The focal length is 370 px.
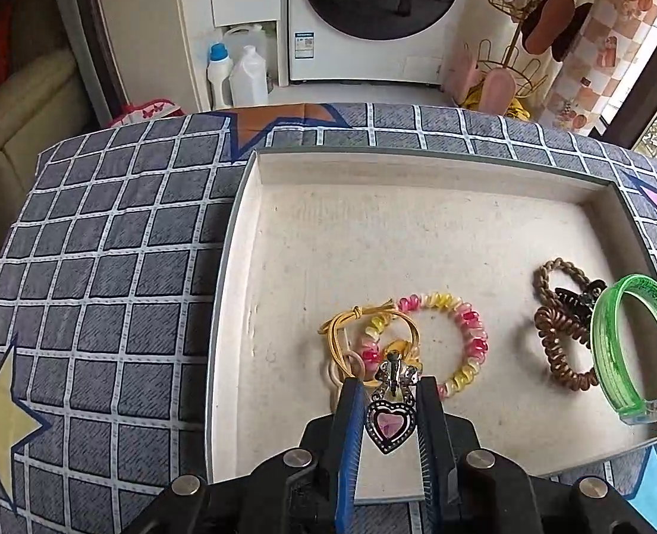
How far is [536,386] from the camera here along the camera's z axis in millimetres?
180

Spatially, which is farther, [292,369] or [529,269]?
[529,269]

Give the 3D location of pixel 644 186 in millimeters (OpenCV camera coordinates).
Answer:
(335, -98, 281)

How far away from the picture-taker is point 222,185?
0.885 feet

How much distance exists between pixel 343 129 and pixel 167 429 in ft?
0.844

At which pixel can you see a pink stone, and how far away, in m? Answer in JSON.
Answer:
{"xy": [387, 426], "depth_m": 0.114}

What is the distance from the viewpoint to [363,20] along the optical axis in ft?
3.328

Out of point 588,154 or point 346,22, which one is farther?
point 346,22

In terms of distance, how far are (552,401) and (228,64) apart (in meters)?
1.245

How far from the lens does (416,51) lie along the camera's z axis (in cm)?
111.8

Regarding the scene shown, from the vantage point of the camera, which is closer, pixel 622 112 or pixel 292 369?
pixel 292 369

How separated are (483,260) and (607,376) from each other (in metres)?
0.130

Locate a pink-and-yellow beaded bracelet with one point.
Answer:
[447,340]

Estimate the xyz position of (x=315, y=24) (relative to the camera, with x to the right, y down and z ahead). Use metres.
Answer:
(-0.080, -0.822, 1.050)

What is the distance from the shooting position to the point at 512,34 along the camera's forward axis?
3.265 feet

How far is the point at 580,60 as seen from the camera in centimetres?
67.7

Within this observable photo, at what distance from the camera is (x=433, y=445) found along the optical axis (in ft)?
0.254

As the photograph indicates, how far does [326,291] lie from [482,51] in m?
1.302

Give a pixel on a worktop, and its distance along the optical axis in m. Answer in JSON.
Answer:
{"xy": [90, 316], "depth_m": 0.214}

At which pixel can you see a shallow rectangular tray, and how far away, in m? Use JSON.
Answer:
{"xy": [233, 269], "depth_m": 0.206}

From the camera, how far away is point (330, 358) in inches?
7.70
